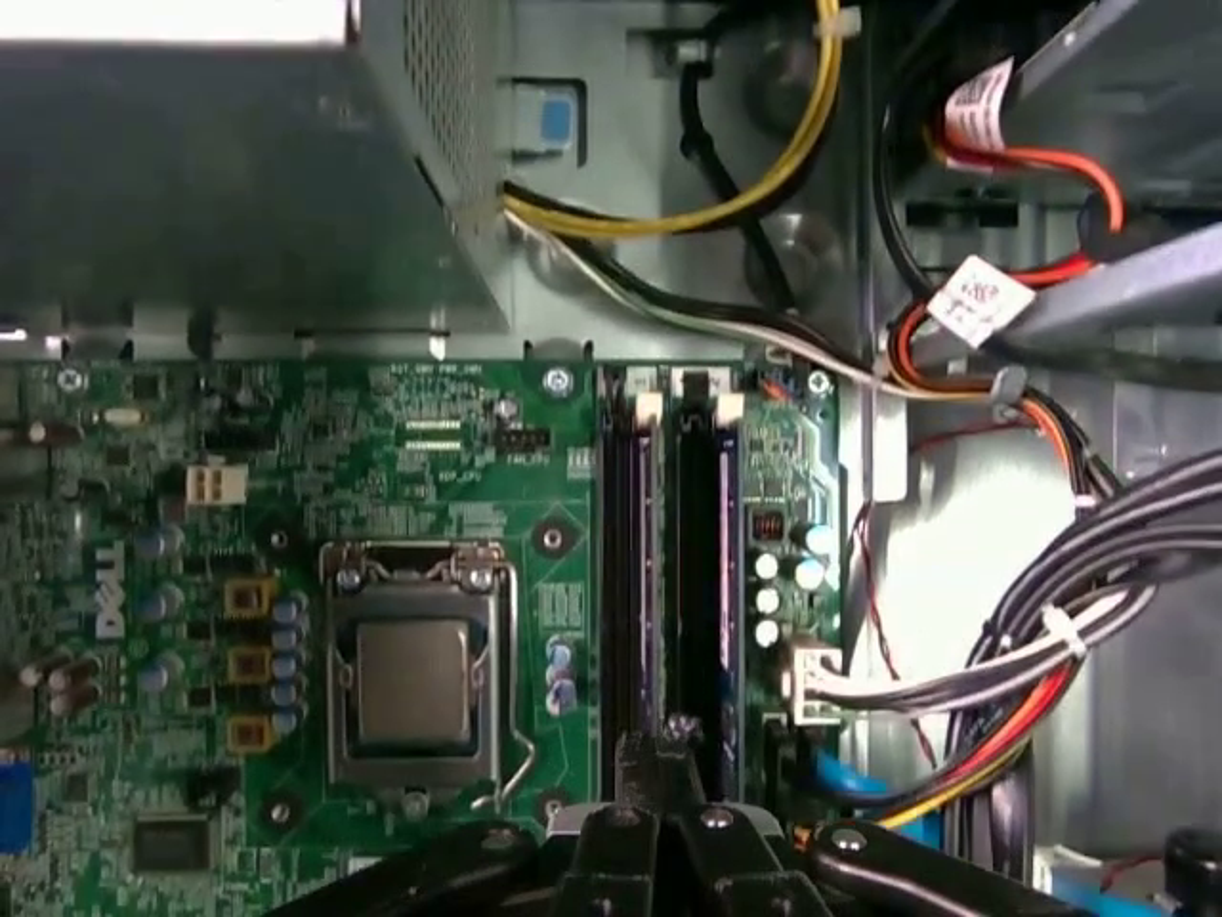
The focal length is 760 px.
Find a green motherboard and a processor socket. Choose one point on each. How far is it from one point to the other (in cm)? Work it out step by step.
Green motherboard: at (480, 518), depth ≈ 21.0 cm
Processor socket: at (411, 679), depth ≈ 20.3 cm
Gap across the image ≈ 4.6 cm
Depth gap = 21.0 − 20.3 = 0.7 cm
Distance = √(gap across the image² + depth gap²) = √(4.6² + 0.7²) = 4.7 cm
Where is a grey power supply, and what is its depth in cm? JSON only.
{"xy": [210, 170], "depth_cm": 9.9}
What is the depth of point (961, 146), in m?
0.162
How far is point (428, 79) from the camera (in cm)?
10.2
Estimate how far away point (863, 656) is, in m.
0.225
